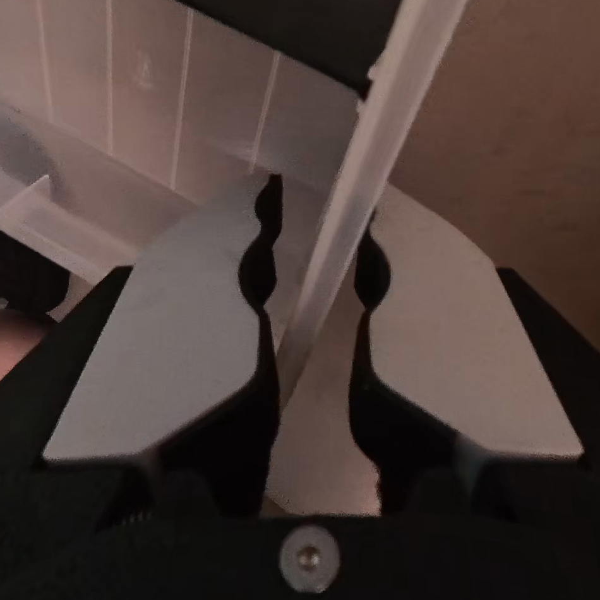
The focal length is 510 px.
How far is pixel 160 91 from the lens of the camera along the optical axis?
7.59 inches

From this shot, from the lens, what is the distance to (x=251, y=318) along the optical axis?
8.6cm

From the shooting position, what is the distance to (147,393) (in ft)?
0.25

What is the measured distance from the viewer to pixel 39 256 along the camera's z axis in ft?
1.09

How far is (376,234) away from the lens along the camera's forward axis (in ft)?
0.33

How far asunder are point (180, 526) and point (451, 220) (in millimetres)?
138

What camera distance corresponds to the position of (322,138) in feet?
0.57

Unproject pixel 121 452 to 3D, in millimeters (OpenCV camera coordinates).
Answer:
(-22, 18, 69)

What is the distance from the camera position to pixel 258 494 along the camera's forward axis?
421 mm

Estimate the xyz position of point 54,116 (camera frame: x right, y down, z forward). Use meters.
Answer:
(-0.114, -0.086, 0.226)

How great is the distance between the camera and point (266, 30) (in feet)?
0.26

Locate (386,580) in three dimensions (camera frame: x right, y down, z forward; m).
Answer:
(0.008, 0.026, 0.055)

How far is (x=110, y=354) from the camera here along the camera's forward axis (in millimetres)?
81
